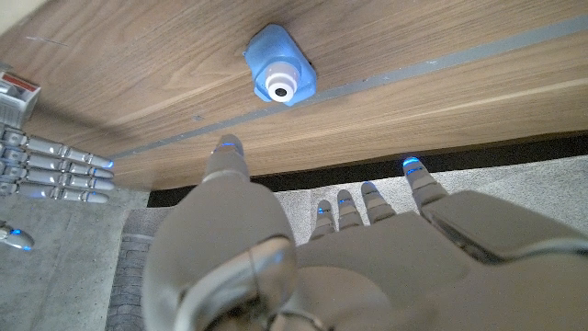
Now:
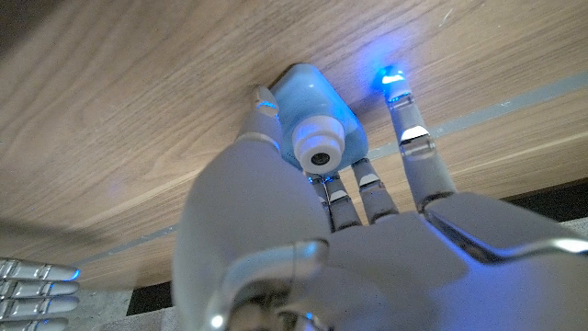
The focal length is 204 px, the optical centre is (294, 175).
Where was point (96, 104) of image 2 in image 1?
[133, 25]
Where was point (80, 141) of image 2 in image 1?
[120, 52]
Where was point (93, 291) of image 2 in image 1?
[118, 187]
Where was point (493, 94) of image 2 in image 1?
[422, 53]
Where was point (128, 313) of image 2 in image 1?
[148, 206]
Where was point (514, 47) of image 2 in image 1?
[429, 18]
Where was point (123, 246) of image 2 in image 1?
[145, 147]
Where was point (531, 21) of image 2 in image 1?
[437, 0]
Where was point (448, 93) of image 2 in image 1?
[387, 48]
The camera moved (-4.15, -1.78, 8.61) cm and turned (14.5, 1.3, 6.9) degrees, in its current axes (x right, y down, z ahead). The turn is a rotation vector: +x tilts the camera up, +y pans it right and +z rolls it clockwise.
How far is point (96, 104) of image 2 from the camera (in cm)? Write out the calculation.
Match in image 1: (133, 25)
Lens distortion: small, but non-square pixels can throw off triangulation
Estimated depth ≈ 14.5 cm
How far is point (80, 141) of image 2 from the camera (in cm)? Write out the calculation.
Match in image 1: (120, 52)
Lens distortion: small, but non-square pixels can throw off triangulation
Estimated depth ≈ 16.9 cm
